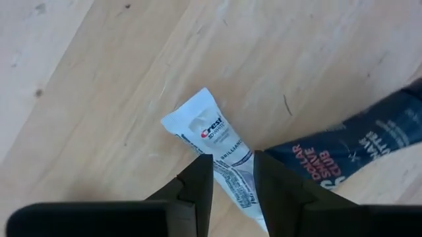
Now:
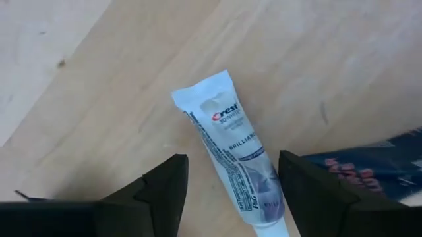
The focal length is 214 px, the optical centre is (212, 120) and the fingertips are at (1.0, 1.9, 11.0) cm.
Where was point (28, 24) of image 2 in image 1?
out of view
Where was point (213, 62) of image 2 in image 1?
[182, 74]
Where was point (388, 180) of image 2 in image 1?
[341, 159]
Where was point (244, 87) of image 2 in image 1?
[215, 91]
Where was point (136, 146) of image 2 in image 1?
[124, 159]
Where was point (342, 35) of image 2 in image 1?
[293, 36]
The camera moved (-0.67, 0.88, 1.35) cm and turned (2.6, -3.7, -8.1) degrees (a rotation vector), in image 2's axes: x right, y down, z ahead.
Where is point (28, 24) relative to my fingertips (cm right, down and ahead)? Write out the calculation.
Same point in image 1: out of view, so can't triangulate
Estimated depth: about 13.0 cm
Right of the camera: about -11.3 cm
Down from the camera: about -6.0 cm
From the fingertips = (right, down, depth) - fingertips = (-11.3, -6.0, 13.0) - (1.0, 1.9, 11.0) = (-12.3, -7.9, 2.0) cm
Between the fingers? no
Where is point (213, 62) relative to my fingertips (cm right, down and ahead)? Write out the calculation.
Same point in image 1: (182, 74)
Lens distortion: small
Without the rotation = (182, 74) rotated by (-2.6, 3.7, 8.1) degrees = (202, 82)
Shift in y = 82 - 62 = 20 px
Pixels from centre = 82 - 120 = -38 px
Depth = (focal length * move down - pixels from centre * move ahead) / shift = (214 * 0.88 - (-38) * 1.35) / 20 = (188.32 - (-51.3)) / 20 = 239.62 / 20 = 12.0 cm
Right of the camera = (x - centre x) * depth / focal length = (213 - 212) * 12.0 / 214 = 0.1 cm
Down from the camera = (y - centre y) * depth / focal length = (62 - 120) * 12.0 / 214 = -3.3 cm
From the fingertips = (right, down, depth) - fingertips = (0.1, -3.3, 12.0) - (1.0, 1.9, 11.0) = (-0.9, -5.2, 1.0) cm
Between the fingers? no
